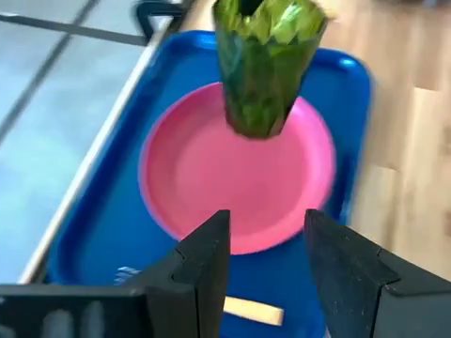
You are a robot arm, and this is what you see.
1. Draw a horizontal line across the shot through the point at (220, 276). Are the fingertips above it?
yes
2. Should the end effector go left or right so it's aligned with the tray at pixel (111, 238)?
left
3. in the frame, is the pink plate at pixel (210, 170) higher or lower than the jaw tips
higher
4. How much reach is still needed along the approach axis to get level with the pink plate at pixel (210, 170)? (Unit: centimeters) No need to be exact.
about 31 centimeters
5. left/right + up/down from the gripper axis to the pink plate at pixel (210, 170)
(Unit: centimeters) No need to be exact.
6 centimeters left; 9 centimeters down
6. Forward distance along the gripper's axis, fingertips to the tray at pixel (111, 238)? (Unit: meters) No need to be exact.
about 0.26 meters
